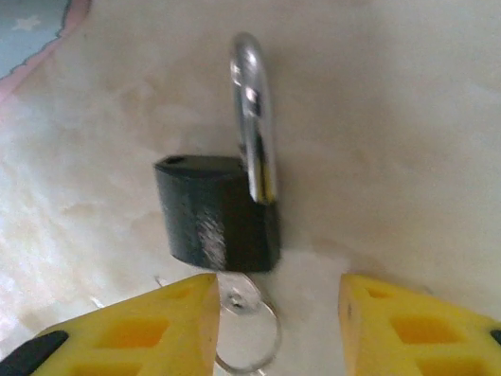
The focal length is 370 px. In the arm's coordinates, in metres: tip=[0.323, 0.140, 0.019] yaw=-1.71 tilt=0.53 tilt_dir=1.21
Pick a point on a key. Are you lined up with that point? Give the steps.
Key: at (239, 300)
Spot straight below the gripper: (297, 270)
Gap right in the image ≈ -0.020 m
Gap up in the image ≈ -0.019 m
Image right, in the arm's axes = (cos(yaw), sin(yaw)) = (cos(-1.71), sin(-1.71)) = (-0.139, -0.990)
Image up, in the arm's axes = (-sin(yaw), cos(yaw)) = (0.990, -0.139)
Move = gap right * image right + gap up * image up = -0.020 * (-0.139, -0.990) + (-0.019) * (0.990, -0.139) = (-0.016, 0.022) m
New position = tip + move = (0.323, 0.140) + (-0.016, 0.022) = (0.307, 0.162) m
Distance to move = sqrt((-0.016)^2 + 0.022^2) = 0.027 m
Lined up (within 0.02 m)? 0.027 >= 0.02, so no
